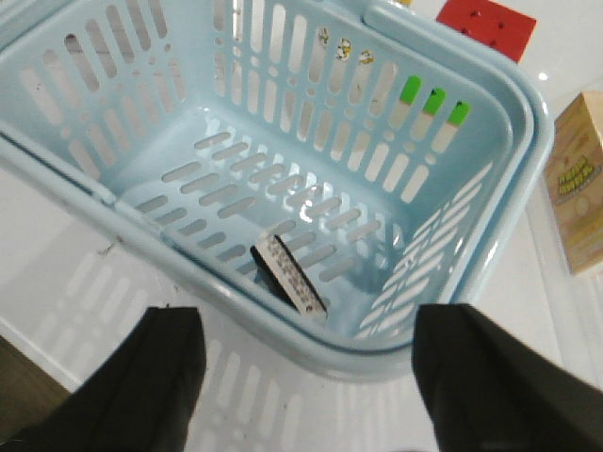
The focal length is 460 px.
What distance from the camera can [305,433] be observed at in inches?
13.94

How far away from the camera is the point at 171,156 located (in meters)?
0.45

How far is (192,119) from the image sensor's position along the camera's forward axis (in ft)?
1.53

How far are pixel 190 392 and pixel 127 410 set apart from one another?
2.3 cm

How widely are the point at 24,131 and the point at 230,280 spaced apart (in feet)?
0.64

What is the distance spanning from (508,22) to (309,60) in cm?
22.9

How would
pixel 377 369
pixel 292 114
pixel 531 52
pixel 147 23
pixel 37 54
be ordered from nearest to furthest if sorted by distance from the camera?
1. pixel 377 369
2. pixel 37 54
3. pixel 147 23
4. pixel 292 114
5. pixel 531 52

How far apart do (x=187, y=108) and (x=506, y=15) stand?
0.33 meters

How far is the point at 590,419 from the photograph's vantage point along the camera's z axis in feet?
0.22

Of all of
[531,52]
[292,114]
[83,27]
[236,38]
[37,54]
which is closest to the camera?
[37,54]

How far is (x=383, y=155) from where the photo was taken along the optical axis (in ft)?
1.38

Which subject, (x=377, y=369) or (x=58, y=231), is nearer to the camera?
(x=377, y=369)

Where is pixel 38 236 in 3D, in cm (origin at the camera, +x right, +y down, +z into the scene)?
(-22.6, 1.9, 40.6)

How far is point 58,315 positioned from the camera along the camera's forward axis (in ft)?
1.24

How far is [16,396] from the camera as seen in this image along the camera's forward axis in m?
1.00

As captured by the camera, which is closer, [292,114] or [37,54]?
[37,54]

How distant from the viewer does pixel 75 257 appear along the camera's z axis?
40.0cm

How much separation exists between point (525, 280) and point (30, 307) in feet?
1.40

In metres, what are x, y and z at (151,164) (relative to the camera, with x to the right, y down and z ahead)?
(-0.138, -0.048, 0.437)

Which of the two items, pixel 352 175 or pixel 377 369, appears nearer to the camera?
pixel 377 369

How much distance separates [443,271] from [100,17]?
0.919ft

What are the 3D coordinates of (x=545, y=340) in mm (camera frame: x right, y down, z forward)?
(213, 108, 403)

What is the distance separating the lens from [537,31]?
0.59m
